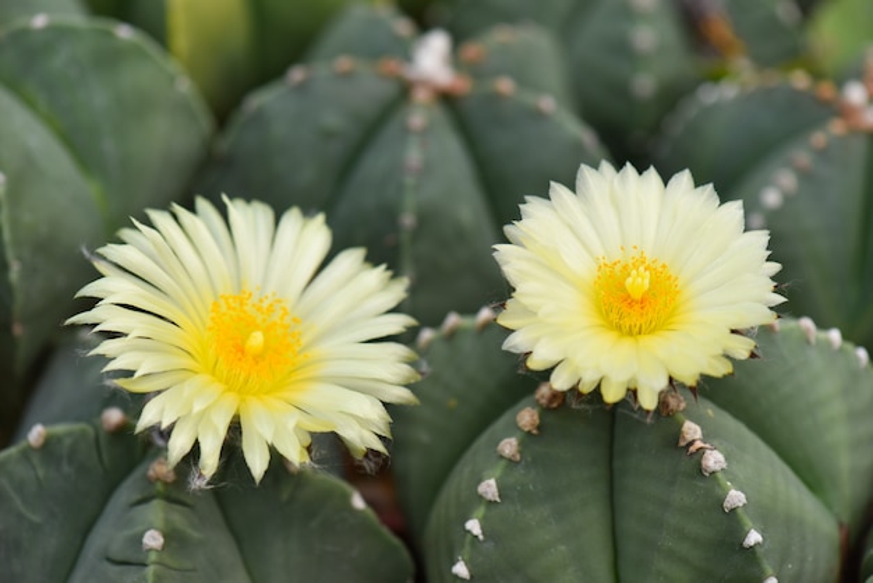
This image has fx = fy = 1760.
### Looking at this photo, what's the depth of the flower center at 251,341?
1. 37.0 cm
2. 25.7 cm
2

### Looking at this photo, what's the depth of the pale yellow flower at 250,332?
1. 15.8 cm
2. 26.2 cm
3. 9.5 cm
2

### Looking at this photo, what's the depth of the spot at pixel 412,166?
1. 31.1 cm
2. 17.8 cm
3. 10.2 cm
4. 54.2 cm
1

### Looking at this photo, what's the depth of the spot at pixel 704,472?
1. 41.8 cm
2. 69.1 cm
3. 25.2 cm
3

### Looking at this photo, what's the depth of the spot at pixel 513,494?
1. 18.4 cm
2. 36.5 cm
3. 25.9 cm
3

### Looking at this photo, what's the depth of the spot at pixel 34,371?
1. 18.3 cm
2. 101.8 cm
3. 32.5 cm
4. 57.5 cm
3

### Give the 3D distance separating the pale yellow flower at 250,332 and the flower center at 251,341.
0.5 cm

### Estimate, in the real 3D scene, the distance from the spot at pixel 704,472 to the spot at pixel 513,494.
1. 2.8 cm
2. 1.3 cm
3. 6.0 cm
1

